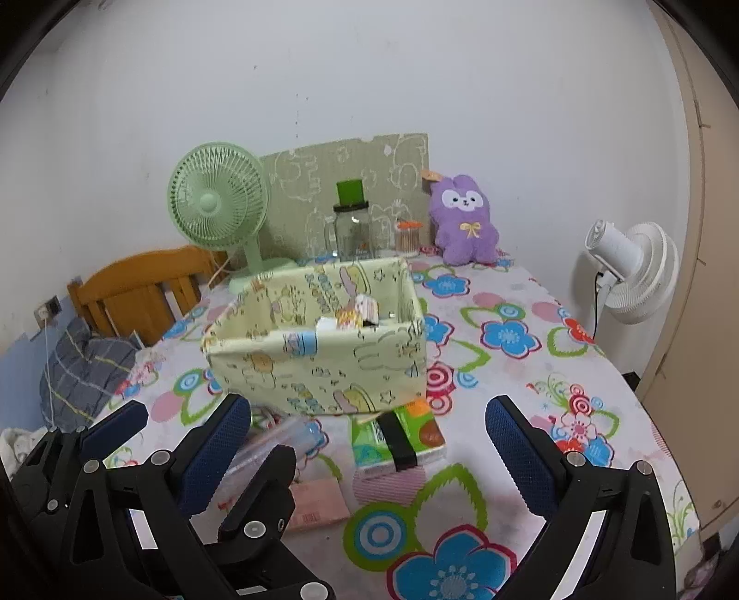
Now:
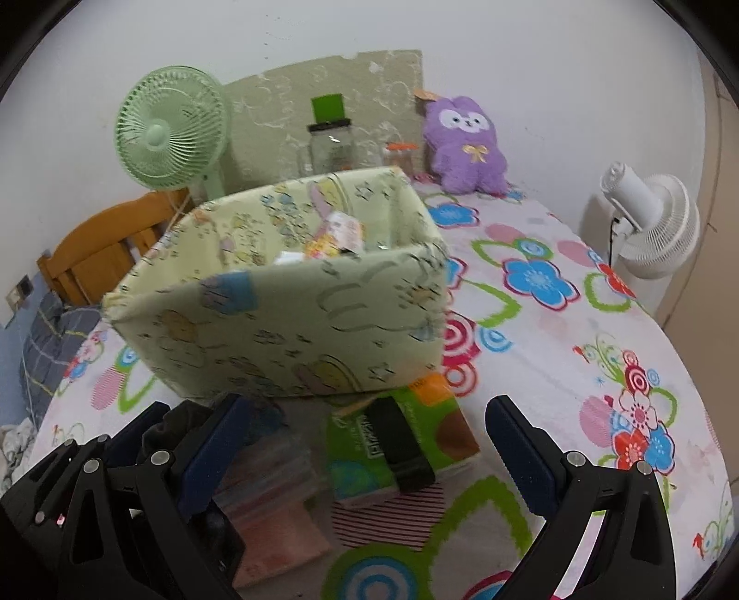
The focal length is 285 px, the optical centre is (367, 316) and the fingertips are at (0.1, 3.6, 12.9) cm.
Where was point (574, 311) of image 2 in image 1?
[534, 358]
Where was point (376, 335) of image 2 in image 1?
[384, 372]
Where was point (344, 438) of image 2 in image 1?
[362, 433]
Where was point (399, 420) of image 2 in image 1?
[396, 424]
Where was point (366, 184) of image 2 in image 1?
[380, 270]
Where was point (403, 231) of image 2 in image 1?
[403, 309]
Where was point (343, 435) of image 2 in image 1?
[362, 431]
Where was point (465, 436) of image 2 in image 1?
[437, 434]
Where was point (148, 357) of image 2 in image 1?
[229, 381]
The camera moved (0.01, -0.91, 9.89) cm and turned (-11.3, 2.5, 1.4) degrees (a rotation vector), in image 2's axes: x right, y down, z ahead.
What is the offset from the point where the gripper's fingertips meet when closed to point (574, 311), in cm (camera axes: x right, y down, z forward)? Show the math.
Match in image 1: (534, 358)
Lens distortion: too large to triangulate
Depth by eye ≈ 19.9 cm
Right of the camera ≈ 18.0 cm
Down from the camera ≈ -0.4 cm
From the fingertips = (right, down, depth) - fingertips = (18.0, -0.4, 19.9) - (0.1, 3.6, 12.9) = (17.9, -4.0, 7.0) cm
Between the fingers? no
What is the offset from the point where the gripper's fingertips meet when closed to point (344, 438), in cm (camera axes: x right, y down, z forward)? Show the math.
Match in image 1: (362, 433)
Lens distortion: small
Without the rotation = (362, 433) rotated by (11.3, -2.5, -1.4) degrees = (352, 372)
Disparity in y = 372 - 438 = -66 px
Pixels from centre = 372 - 316 = 56 px
Depth = (focal length × move down - pixels from centre × move ahead) / disparity = (285 × (-0.91) - 56 × 9.89) / (-66) = (-259.35 - 553.84) / (-66) = -813.19 / (-66) = 12.3 cm
Right of the camera ≈ -1.1 cm
Down from the camera ≈ 5.7 cm
From the fingertips = (right, down, depth) - fingertips = (-1.1, 5.7, 12.3) - (0.1, 3.6, 12.9) = (-1.2, 2.1, -0.6) cm
Between the fingers? maybe
